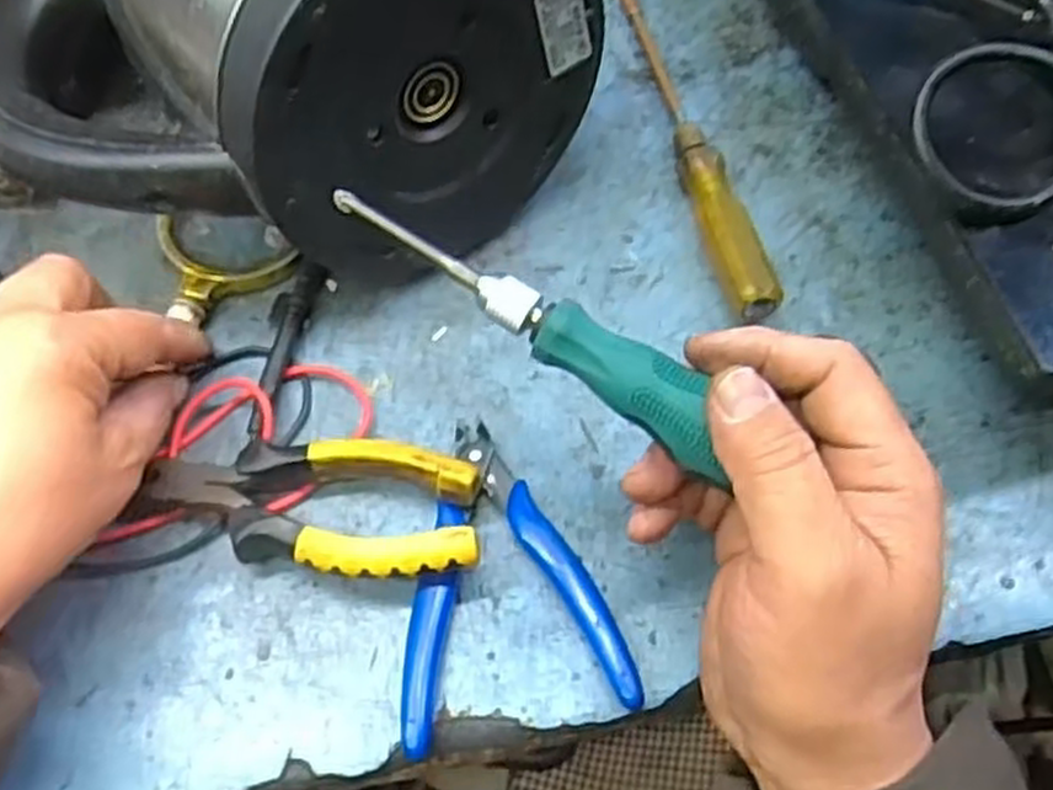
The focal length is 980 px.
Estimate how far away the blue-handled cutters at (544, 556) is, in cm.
35.3
